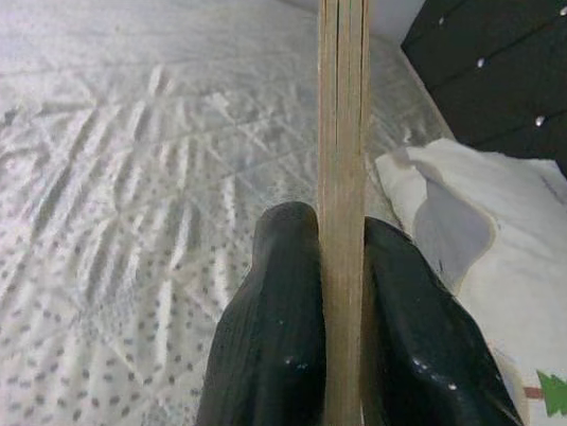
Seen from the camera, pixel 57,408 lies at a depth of 37 cm.
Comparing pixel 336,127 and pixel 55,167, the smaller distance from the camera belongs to pixel 336,127.
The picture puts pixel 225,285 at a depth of 52 cm.
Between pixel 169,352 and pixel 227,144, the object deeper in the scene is pixel 227,144.
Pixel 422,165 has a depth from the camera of 70 cm.
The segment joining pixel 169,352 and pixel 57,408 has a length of 10 cm.
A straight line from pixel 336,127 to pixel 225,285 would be 45 cm long.
